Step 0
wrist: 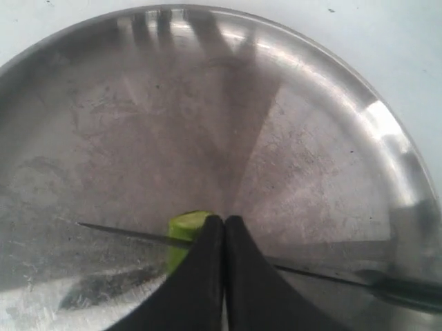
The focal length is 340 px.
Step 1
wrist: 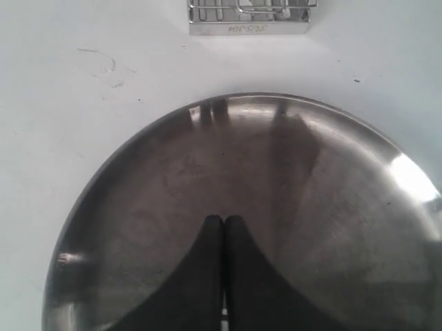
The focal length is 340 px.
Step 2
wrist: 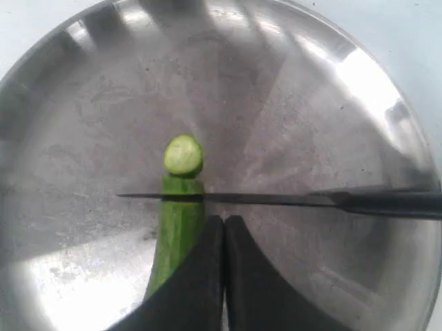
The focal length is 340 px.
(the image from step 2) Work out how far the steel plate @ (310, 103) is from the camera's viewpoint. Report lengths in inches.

7.8 inches

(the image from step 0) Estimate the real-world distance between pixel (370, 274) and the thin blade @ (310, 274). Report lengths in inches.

1.3 inches

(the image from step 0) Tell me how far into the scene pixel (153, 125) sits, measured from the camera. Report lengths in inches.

6.5 inches

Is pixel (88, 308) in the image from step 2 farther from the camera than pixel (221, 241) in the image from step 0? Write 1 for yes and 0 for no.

1

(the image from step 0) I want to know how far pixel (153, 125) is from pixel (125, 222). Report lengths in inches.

1.9 inches

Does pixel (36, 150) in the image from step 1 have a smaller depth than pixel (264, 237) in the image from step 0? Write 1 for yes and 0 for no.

0

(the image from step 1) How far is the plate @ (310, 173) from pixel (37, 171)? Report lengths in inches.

7.4 inches

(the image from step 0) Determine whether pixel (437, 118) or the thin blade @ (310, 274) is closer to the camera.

the thin blade @ (310, 274)

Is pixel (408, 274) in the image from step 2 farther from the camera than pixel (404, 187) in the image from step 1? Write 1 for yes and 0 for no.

0

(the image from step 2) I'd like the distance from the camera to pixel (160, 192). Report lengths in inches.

7.1 inches

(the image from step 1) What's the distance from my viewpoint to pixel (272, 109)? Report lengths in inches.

9.4 inches

